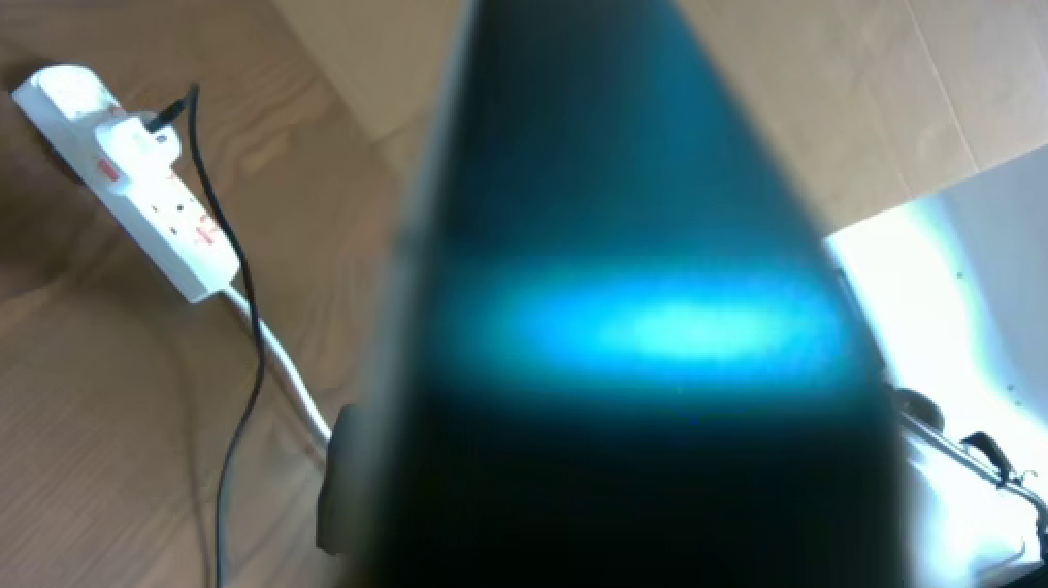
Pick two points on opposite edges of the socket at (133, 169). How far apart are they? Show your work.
Actual span ≈ 20.5 cm
Opposite edges: (45, 68), (230, 279)
Span in the image = sqrt((230 - 45)^2 + (279 - 68)^2) = 281 px
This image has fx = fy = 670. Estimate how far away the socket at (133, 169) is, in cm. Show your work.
Distance = focal length * actual span / span in the image = 670 * 20.5 / 281 = 48.9 cm
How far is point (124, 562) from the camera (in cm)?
41.1
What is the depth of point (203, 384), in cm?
51.9
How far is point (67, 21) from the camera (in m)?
0.56
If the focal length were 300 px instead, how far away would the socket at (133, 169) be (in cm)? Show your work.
Distance = focal length * actual span / span in the image = 300 * 20.5 / 281 = 21.9 cm
